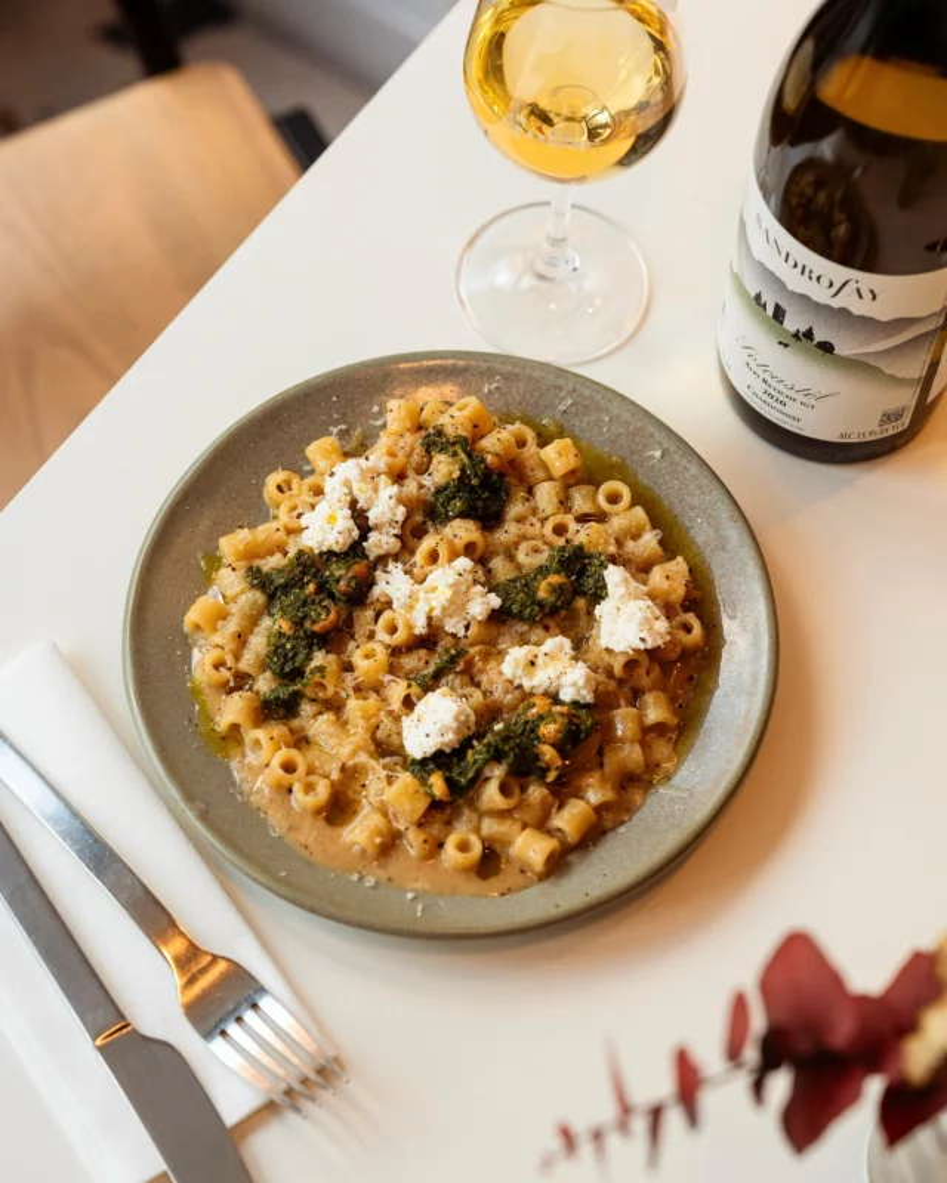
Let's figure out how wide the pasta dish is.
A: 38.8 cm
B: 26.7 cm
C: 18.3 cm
C
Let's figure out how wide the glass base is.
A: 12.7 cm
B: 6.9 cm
B
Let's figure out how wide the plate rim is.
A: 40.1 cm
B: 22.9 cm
B
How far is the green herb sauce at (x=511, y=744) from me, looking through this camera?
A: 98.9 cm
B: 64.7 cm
B
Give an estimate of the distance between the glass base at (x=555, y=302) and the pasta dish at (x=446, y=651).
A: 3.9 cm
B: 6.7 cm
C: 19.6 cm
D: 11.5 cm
C
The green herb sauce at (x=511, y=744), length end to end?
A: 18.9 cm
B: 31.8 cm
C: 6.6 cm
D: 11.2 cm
C
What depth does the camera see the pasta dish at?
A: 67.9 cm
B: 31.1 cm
A
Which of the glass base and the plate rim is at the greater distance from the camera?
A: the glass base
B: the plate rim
A
